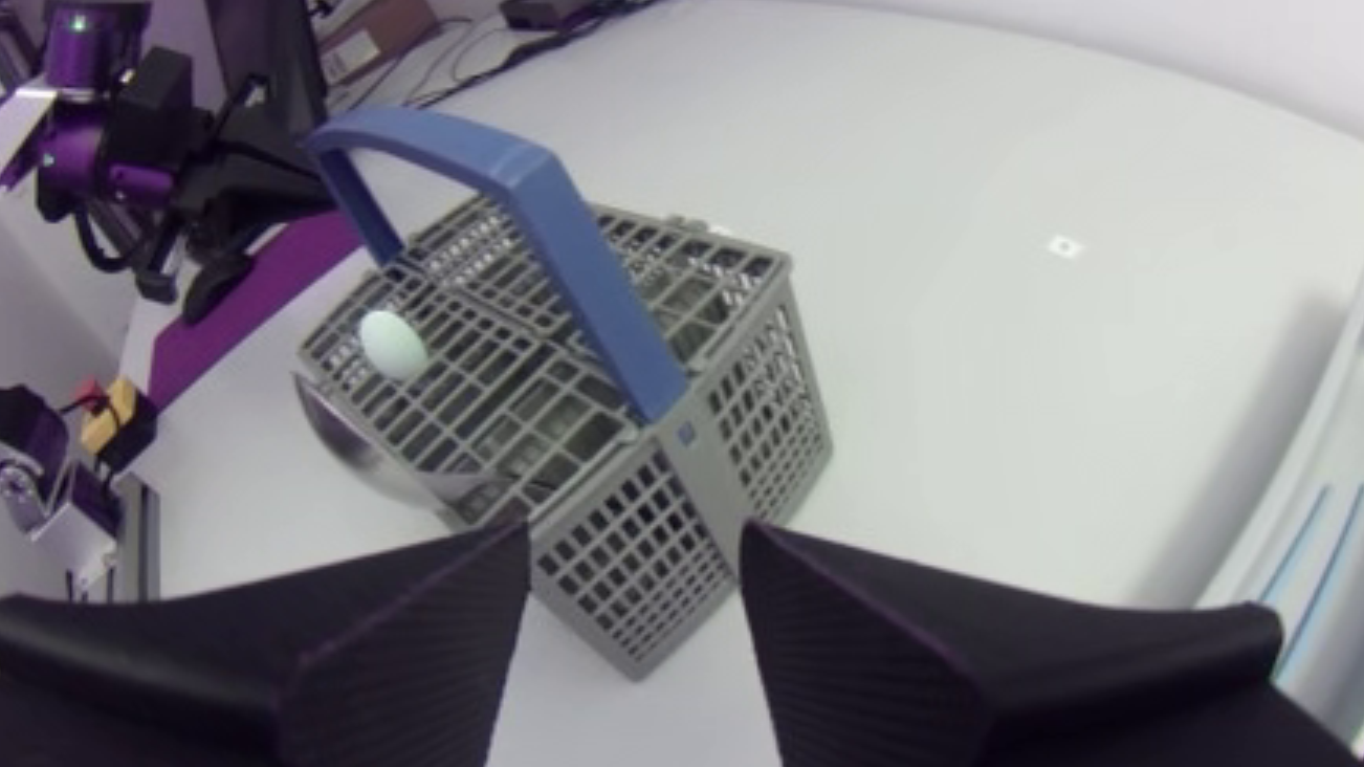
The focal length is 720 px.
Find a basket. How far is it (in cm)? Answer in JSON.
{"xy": [614, 422], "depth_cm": 23.0}
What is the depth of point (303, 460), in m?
0.490
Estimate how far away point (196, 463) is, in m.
0.555
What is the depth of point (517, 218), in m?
0.178
